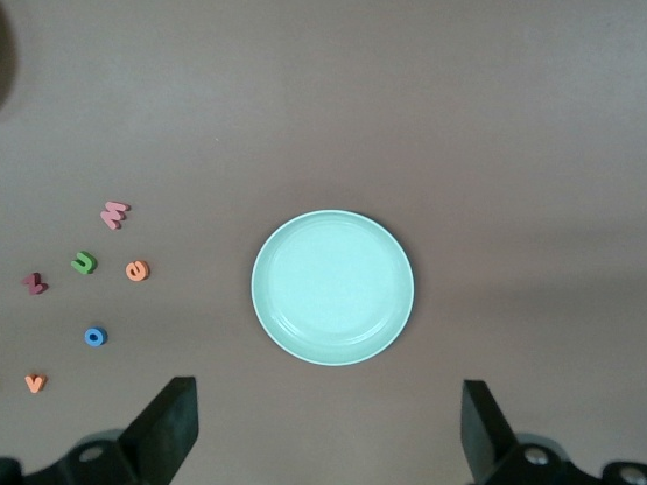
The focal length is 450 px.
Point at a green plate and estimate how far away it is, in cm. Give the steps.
Pixel: (332, 287)
Edge pixels: (251, 287), (414, 287)
Apparent size = 414 - 251 = 163 px
Real size: about 19.9 cm
Depth = focal length * real size / apparent size = 450 * 19.9 / 163 = 54.9 cm
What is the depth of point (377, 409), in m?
0.604
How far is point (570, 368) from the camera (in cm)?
58.2
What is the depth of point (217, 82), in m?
0.532
